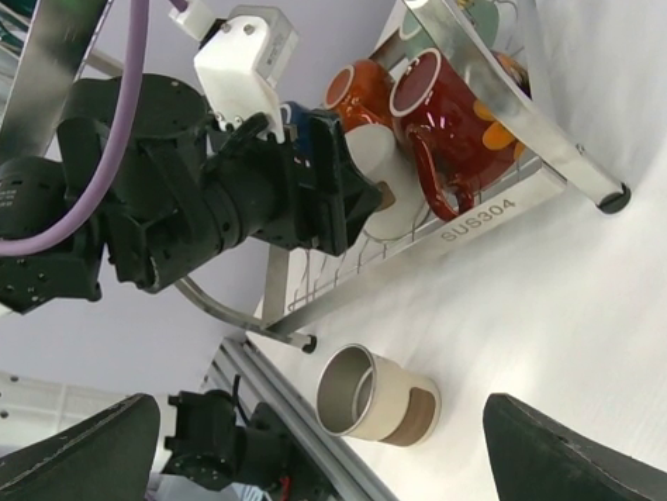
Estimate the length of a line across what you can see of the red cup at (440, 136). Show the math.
Actual span ≈ 10.7 cm
Edge pixels: (395, 85), (485, 186)
Apparent span = sqrt((485 - 395)^2 + (186 - 85)^2) = 135 px
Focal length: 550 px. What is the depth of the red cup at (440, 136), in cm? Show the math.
Depth = focal length * actual span / apparent span = 550 * 10.7 / 135 = 43.6 cm
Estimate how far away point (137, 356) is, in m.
0.835
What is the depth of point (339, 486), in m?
0.549
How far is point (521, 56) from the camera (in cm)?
44.4
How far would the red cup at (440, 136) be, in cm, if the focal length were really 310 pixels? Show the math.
Depth = focal length * actual span / apparent span = 310 * 10.7 / 135 = 24.6 cm
